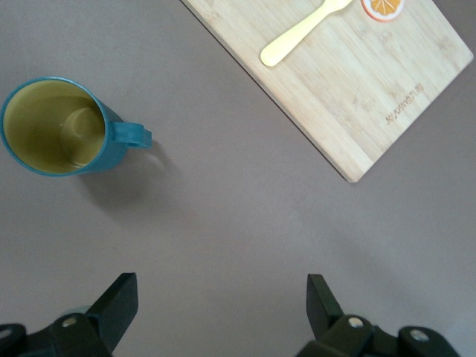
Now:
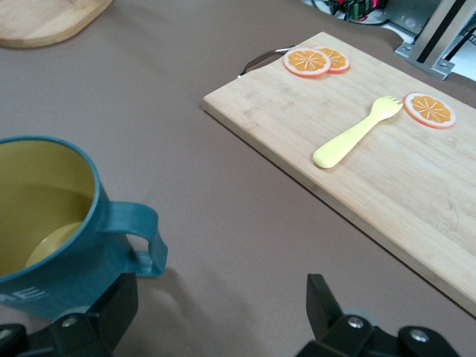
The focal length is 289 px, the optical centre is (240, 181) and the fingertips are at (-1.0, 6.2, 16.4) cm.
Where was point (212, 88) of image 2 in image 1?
out of view
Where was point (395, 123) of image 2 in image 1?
[344, 13]
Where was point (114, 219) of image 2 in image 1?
[120, 135]
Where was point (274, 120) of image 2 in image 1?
[234, 9]
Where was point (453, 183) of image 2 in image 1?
[366, 80]
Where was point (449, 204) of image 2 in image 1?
[354, 99]
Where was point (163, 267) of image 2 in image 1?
[150, 145]
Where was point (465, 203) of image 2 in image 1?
[366, 98]
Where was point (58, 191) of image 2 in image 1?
[68, 96]
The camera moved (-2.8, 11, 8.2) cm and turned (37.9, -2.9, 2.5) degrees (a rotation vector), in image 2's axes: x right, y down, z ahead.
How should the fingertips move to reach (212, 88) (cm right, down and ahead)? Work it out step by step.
Same point in image 1: out of view, so can't triangulate
Estimated depth ≈ 34.8 cm
Right of the camera = (x - centre x) · depth / focal length = (212 - 240) · 34.8 / 289 = -3.4 cm
Down from the camera = (y - centre y) · depth / focal length = (88 - 181) · 34.8 / 289 = -11.2 cm
From the fingertips = (right, down, depth) - fingertips = (-3.4, -11.2, 34.8) - (-1.0, 6.2, 16.4) = (-2.4, -17.4, 18.4) cm
Would closing now pinch that exact spot? no
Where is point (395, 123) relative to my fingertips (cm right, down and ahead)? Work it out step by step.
Same point in image 1: (344, 13)
Lens distortion: small
With the camera's turn undone = (344, 13) rotated by (-37.9, 2.9, -2.5) degrees = (343, 215)
Disparity in y = 215 - 123 = 92 px
Pixels from centre = 215 - 181 = 34 px
Depth = (focal length · move down - pixels from centre · move ahead) / disparity = (289 · 11 - 34 · 8.2) / 92 = (3179 - 278.8) / 92 = 2900.2 / 92 = 31.5 cm
Right of the camera = (x - centre x) · depth / focal length = (395 - 240) · 31.5 / 289 = 16.9 cm
Down from the camera = (y - centre y) · depth / focal length = (123 - 181) · 31.5 / 289 = -6.3 cm
From the fingertips = (right, down, depth) - fingertips = (16.9, -6.3, 31.5) - (-1.0, 6.2, 16.4) = (17.9, -12.5, 15.1) cm
Would closing now pinch that exact spot? no
